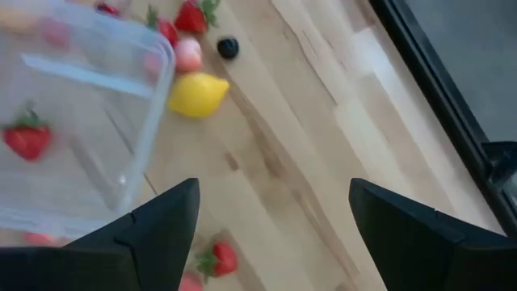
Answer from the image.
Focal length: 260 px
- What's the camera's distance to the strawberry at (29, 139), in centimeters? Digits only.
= 22.2
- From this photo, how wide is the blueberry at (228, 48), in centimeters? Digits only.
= 2.5
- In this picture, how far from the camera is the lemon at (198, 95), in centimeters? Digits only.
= 25.3
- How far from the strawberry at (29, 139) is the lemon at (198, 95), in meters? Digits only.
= 0.147
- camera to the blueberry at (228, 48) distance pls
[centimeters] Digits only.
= 28.3
